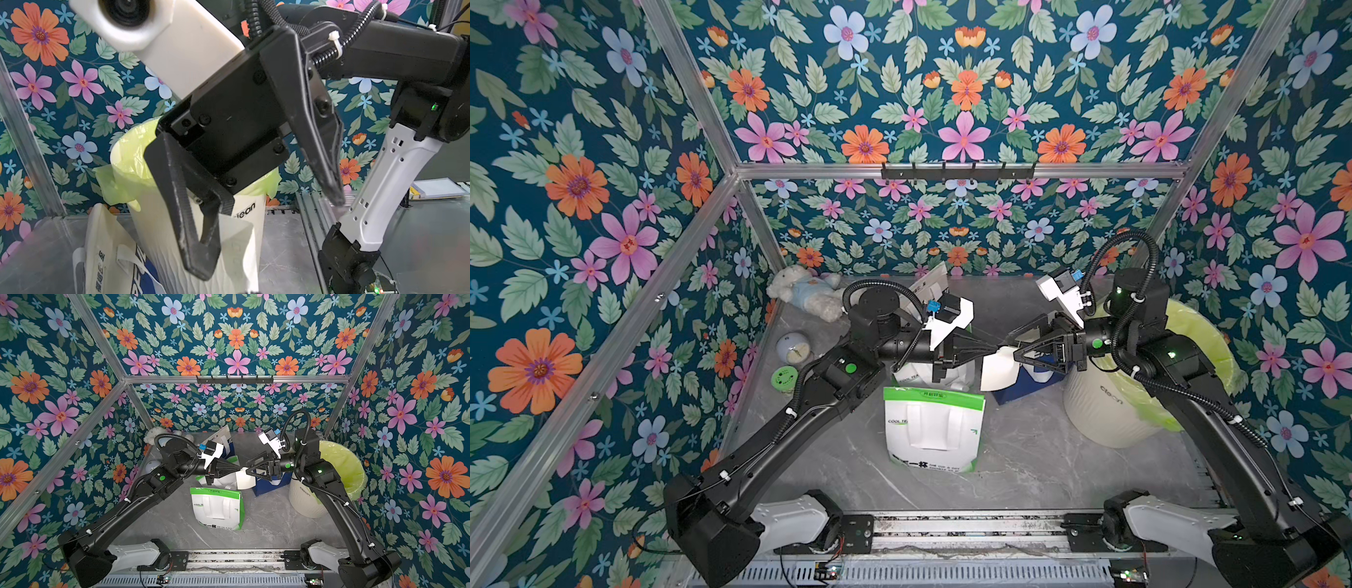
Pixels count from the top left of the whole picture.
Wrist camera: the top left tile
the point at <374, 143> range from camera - 28.2 in
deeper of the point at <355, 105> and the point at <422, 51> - the point at <355, 105>
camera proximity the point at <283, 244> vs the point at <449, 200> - the point at <283, 244>
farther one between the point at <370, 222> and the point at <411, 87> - the point at <370, 222>
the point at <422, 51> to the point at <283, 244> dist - 19.7 in
